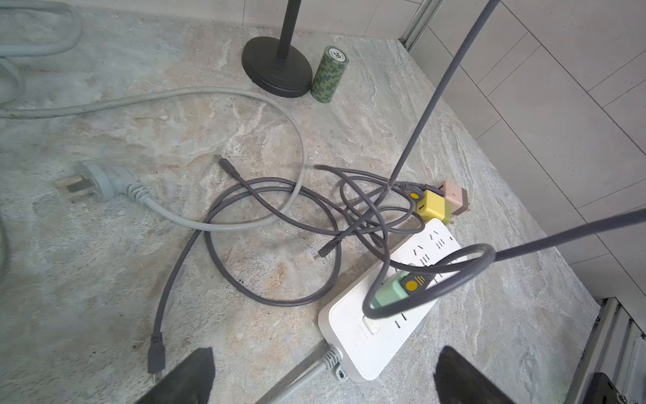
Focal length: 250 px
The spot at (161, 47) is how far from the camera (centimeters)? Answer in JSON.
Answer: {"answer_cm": 34.1}
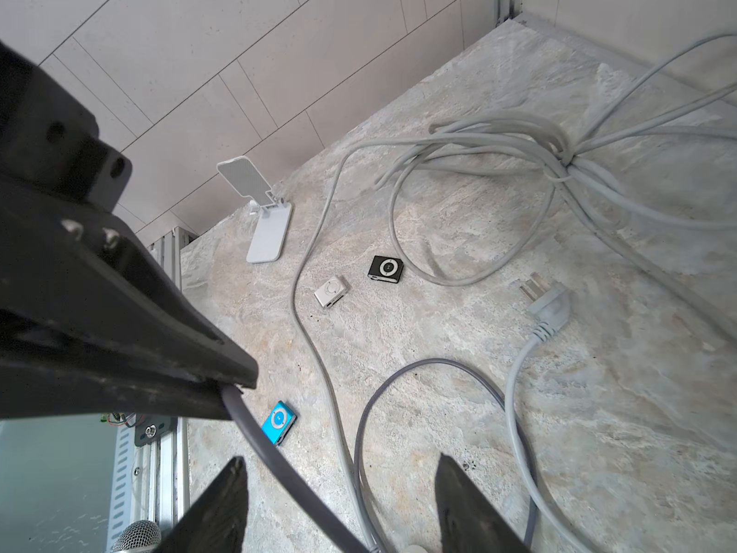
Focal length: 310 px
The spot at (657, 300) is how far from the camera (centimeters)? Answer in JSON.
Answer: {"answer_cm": 30.8}
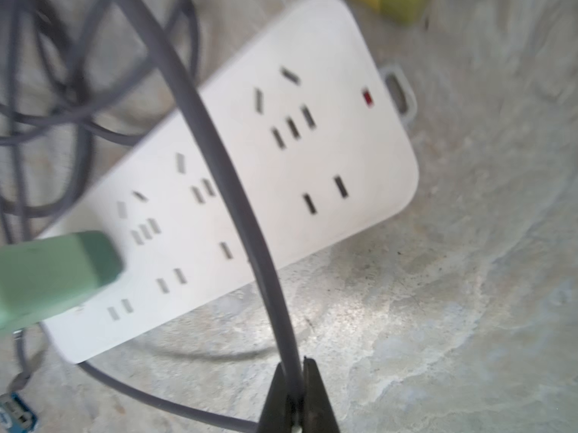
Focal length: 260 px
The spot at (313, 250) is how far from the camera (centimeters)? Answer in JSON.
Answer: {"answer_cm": 9.8}
